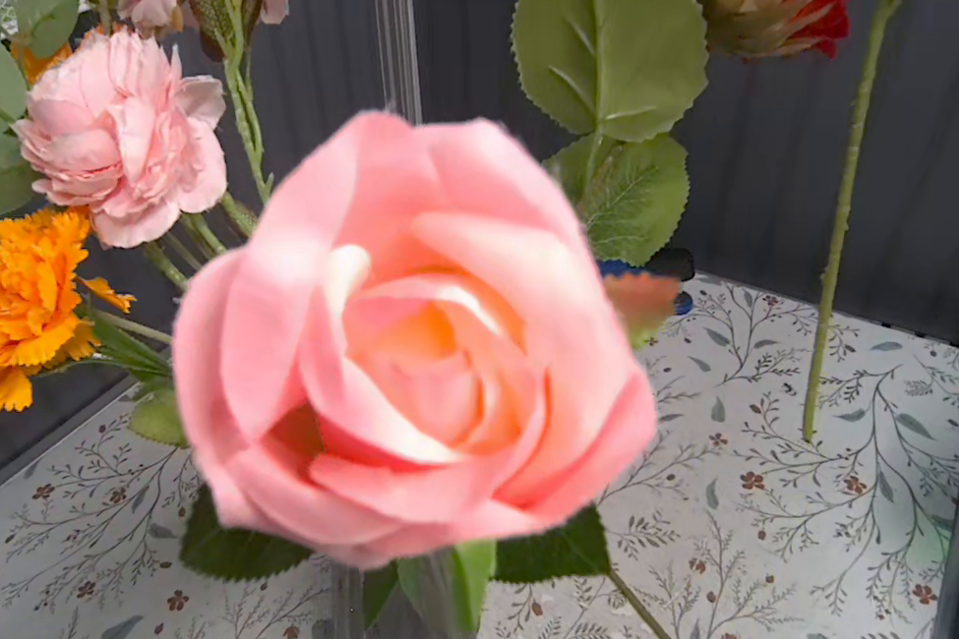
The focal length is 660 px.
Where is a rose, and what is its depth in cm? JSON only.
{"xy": [119, 144], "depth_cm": 22.7}
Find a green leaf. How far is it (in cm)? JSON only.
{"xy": [605, 29], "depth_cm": 24.3}
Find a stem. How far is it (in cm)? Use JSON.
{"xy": [630, 599], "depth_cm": 47.4}
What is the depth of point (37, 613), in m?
0.528
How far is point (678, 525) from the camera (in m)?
0.527
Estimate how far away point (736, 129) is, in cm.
71.5
